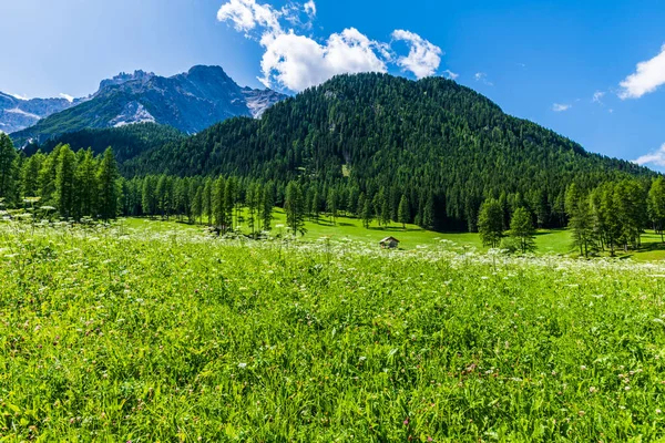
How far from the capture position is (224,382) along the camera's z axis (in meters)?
4.28

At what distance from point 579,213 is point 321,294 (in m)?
84.1

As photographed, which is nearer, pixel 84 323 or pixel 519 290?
pixel 84 323

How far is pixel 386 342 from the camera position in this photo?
530cm

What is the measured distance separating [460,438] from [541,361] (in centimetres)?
223

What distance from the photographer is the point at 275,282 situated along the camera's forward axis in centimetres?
785

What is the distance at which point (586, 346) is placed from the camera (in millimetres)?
5121

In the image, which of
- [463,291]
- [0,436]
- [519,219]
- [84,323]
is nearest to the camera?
[0,436]

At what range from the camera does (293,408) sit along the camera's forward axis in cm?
382

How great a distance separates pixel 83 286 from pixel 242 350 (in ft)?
15.0

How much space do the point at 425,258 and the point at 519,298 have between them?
5.27 metres

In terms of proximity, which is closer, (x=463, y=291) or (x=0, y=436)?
(x=0, y=436)

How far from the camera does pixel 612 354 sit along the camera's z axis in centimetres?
471

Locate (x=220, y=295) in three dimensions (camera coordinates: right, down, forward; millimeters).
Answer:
(-2504, 1641, 7121)

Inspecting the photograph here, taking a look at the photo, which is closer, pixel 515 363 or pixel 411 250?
pixel 515 363

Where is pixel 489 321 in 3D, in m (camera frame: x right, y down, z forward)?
(2.88, 1.84, 5.88)

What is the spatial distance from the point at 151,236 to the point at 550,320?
1502cm

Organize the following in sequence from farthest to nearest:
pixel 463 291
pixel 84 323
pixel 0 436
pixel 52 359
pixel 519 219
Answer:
pixel 519 219
pixel 463 291
pixel 84 323
pixel 52 359
pixel 0 436

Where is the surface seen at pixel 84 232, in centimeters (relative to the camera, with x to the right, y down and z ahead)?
(-1087, 46, 1404)

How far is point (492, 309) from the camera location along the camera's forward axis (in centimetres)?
669

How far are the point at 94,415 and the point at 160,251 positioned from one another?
26.4ft

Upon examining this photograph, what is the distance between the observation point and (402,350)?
5043 millimetres

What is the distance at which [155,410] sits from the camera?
12.2ft
